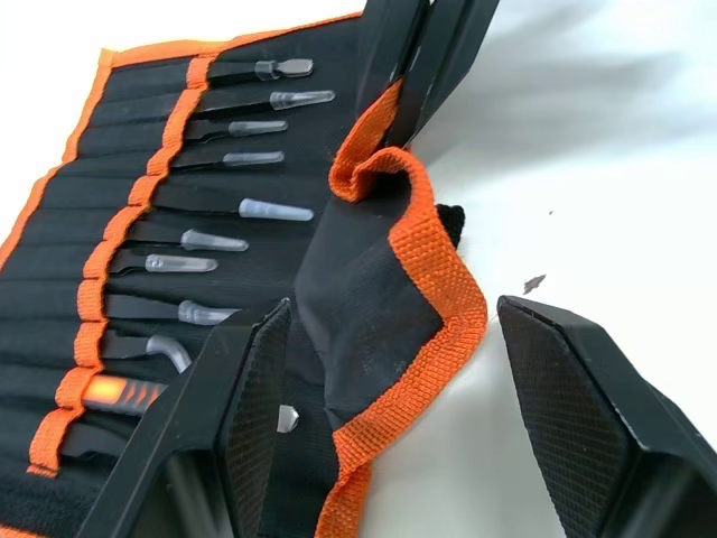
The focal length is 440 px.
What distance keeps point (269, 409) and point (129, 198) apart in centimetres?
13.0

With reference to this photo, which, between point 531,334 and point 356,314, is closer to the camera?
point 531,334

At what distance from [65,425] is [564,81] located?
0.608 feet

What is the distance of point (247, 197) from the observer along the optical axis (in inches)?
6.14

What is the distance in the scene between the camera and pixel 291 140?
164mm

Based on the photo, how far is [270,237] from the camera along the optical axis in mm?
146

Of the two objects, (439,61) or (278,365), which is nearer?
(278,365)

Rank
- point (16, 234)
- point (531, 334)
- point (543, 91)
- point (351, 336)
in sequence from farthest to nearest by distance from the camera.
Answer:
point (16, 234) → point (543, 91) → point (351, 336) → point (531, 334)

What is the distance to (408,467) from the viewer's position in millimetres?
107

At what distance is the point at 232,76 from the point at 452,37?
111 millimetres

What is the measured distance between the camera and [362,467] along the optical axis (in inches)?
4.20

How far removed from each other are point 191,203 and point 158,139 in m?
0.044

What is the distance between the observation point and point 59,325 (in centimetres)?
14.8

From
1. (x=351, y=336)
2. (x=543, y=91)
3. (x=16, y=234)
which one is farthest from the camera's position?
(x=16, y=234)

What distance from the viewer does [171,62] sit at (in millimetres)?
207

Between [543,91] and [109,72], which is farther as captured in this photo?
[109,72]

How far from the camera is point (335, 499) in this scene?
0.105 metres

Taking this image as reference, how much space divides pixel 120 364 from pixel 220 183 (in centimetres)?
7.1

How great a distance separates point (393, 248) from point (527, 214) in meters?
0.047

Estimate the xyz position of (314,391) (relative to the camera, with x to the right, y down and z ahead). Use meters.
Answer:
(-0.011, 0.031, 0.112)

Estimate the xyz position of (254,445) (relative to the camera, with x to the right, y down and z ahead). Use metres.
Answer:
(-0.016, 0.027, 0.067)

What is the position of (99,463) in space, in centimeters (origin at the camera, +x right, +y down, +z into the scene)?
(-7.4, 5.6, 12.4)

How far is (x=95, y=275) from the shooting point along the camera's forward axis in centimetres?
15.1
